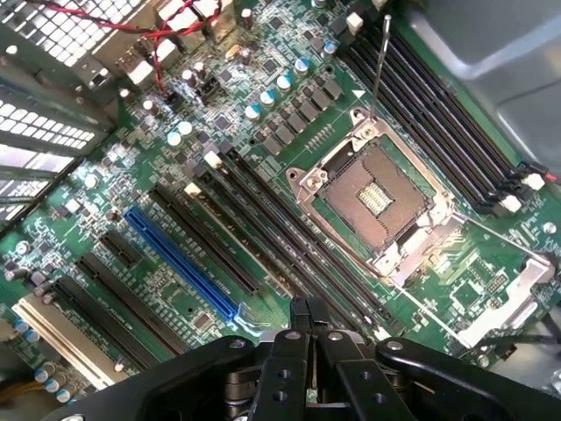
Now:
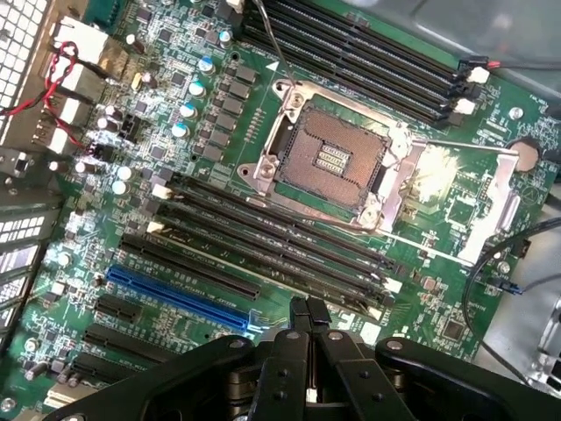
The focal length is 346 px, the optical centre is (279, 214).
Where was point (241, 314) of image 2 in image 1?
[231, 303]
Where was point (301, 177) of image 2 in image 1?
[341, 202]
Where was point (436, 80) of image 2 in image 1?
[493, 168]
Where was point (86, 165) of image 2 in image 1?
[153, 105]
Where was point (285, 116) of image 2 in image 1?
[350, 141]
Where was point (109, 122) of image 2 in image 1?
[192, 76]
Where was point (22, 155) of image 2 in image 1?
[104, 71]
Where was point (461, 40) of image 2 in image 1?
[530, 144]
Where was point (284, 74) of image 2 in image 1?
[365, 105]
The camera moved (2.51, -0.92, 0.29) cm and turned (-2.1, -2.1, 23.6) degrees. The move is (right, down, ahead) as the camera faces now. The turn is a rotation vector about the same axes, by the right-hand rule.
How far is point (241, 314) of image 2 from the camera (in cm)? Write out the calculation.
Same point in image 1: (231, 303)
Lens distortion: small
Corrected for the turn = (231, 303) rotated by (2.1, 2.1, -23.6) degrees = (280, 299)
Shift in x = 280 - 241 = 39 px
Pixels from centre = 280 - 279 = 1 px
Depth = (focal length * move right - pixels from centre * move ahead) / shift = (346 * 2.51 - 1 * 0.29) / 39 = (868.46 - 0.29) / 39 = 868.17 / 39 = 22.3 cm
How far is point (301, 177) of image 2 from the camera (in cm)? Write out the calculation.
Same point in image 1: (341, 202)
Lens distortion: small
Corrected for the turn = (341, 202) rotated by (2.1, 2.1, -23.6) degrees = (341, 163)
Shift in x = 341 - 301 = 40 px
Pixels from centre = 341 - 279 = 62 px
Depth = (focal length * move right - pixels from centre * move ahead) / shift = (346 * 2.51 - 62 * 0.29) / 40 = (868.46 - 17.98) / 40 = 850.48 / 40 = 21.3 cm
